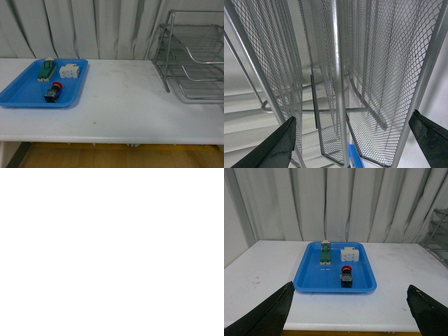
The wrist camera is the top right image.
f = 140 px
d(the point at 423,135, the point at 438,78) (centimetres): 7.7
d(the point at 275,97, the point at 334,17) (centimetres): 9.2
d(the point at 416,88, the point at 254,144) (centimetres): 60.8
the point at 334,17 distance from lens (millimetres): 85
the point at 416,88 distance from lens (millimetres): 107
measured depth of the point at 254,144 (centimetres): 52.9
